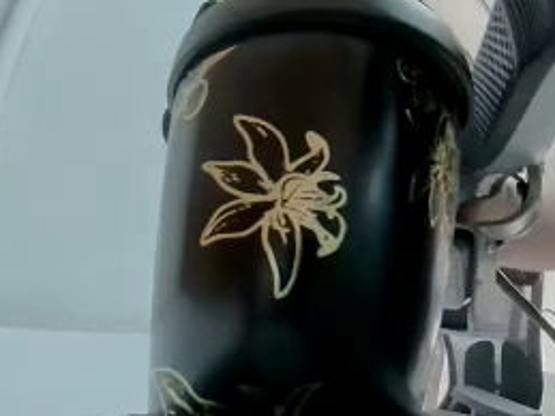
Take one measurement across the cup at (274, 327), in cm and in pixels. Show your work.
True span ~ 7.7 cm
Opposite edges: (155, 313), (432, 346)
Apparent span = sqrt((432 - 155)**2 + (346 - 313)**2) = 279 px
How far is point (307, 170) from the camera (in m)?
0.07
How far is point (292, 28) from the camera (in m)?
0.07
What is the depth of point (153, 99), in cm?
54.8
